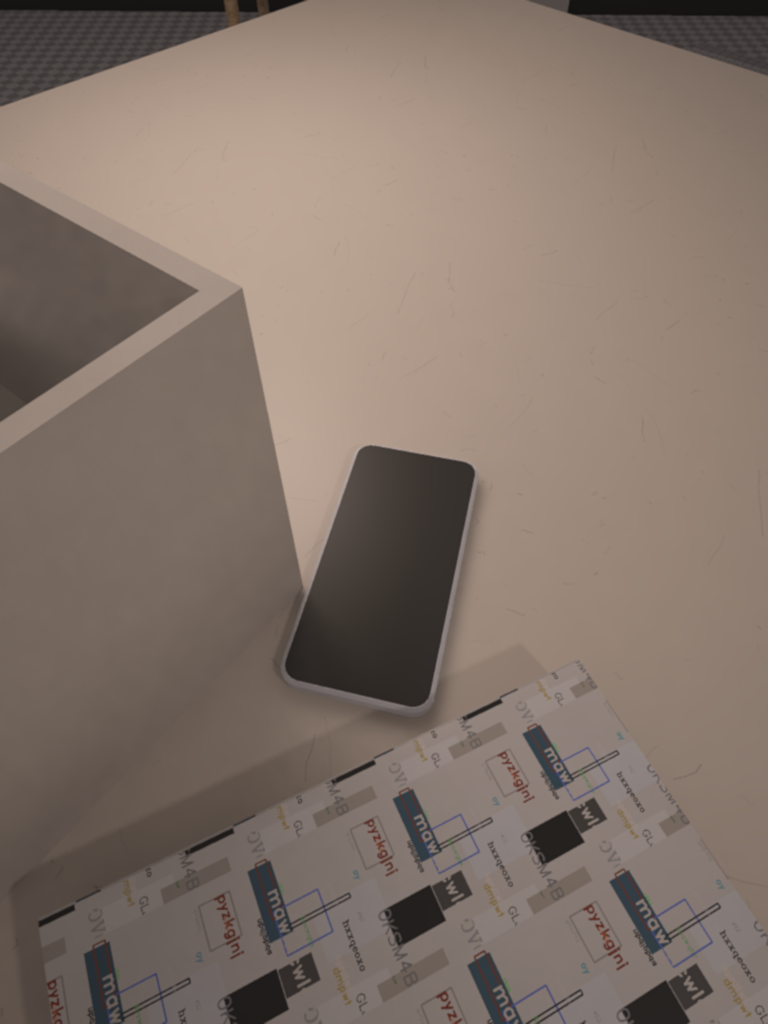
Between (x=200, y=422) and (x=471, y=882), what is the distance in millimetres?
174

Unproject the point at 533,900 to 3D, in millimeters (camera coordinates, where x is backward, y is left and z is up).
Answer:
(-218, -49, -128)

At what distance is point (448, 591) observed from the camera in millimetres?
312

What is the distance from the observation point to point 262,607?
0.297m

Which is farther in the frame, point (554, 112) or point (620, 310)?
point (554, 112)

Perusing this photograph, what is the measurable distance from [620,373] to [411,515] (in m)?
0.174

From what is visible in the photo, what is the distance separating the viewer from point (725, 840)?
25.7cm

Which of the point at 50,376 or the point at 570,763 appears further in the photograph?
the point at 50,376

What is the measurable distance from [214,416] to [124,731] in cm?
13.3

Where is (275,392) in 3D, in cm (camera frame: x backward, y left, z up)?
(-40.1, 6.6, 7.2)

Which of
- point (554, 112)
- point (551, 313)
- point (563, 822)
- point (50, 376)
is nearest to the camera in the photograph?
point (563, 822)

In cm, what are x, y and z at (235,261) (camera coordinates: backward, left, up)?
(-47.9, 10.7, 18.1)

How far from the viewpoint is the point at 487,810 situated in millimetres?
234

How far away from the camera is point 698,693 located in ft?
0.955

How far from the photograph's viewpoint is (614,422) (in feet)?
1.267

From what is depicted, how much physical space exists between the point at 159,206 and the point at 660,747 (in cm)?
51.0

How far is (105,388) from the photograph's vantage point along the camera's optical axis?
164mm

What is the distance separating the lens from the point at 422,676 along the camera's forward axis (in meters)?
0.287

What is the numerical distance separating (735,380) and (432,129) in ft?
1.204

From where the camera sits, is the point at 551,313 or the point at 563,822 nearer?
the point at 563,822

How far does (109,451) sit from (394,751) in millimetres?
148

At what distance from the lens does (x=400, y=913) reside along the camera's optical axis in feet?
0.709

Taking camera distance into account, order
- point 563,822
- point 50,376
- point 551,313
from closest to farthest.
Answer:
point 563,822 < point 50,376 < point 551,313
